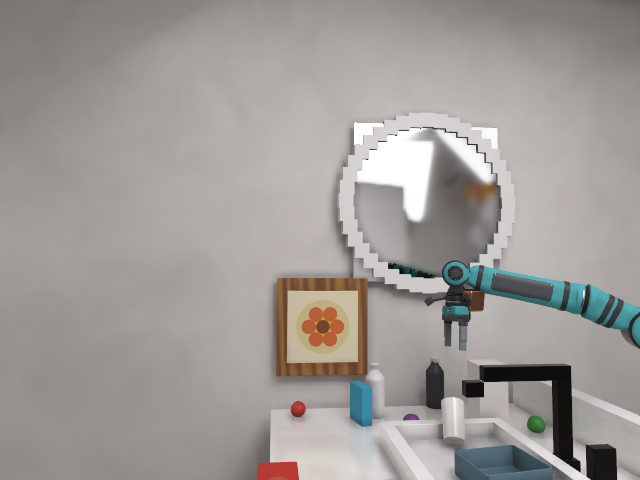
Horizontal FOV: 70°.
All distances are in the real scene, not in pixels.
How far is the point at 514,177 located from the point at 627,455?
3.668ft

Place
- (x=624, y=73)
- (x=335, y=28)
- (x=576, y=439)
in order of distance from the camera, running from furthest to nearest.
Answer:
(x=624, y=73) > (x=335, y=28) > (x=576, y=439)

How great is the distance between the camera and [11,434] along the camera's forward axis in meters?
1.708

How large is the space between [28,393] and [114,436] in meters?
0.358

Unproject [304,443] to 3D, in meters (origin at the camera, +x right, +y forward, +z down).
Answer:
(-0.048, 1.419, 0.630)

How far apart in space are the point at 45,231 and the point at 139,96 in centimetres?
63.8

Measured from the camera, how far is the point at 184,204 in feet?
5.963

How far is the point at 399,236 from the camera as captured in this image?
1.859 m

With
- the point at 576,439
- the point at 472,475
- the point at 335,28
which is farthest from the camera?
the point at 335,28

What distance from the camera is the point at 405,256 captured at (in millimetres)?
1857

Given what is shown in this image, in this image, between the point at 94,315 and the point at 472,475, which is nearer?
the point at 472,475

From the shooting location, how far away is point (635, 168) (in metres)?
2.022

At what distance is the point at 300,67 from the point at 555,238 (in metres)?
1.302

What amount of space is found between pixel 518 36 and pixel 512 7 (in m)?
0.131

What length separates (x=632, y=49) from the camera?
2.052m

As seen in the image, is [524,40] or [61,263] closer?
[61,263]

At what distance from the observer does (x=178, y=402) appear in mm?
1775

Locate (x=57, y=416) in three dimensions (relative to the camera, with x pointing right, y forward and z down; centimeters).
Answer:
(-99.0, 172.8, 66.6)

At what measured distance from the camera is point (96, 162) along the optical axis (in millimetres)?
1792

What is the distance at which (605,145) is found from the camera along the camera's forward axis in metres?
2.014

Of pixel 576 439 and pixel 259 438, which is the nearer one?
pixel 576 439

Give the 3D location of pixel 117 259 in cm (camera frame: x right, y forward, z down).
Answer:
(-78.7, 178.0, 7.6)

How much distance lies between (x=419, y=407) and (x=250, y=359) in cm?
68.7
